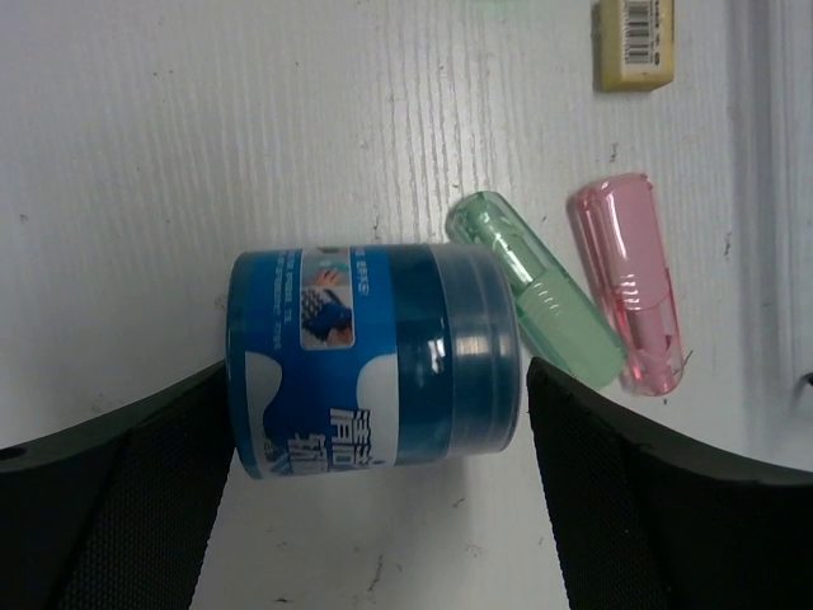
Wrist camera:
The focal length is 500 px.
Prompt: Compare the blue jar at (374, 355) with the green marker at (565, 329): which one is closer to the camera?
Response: The blue jar

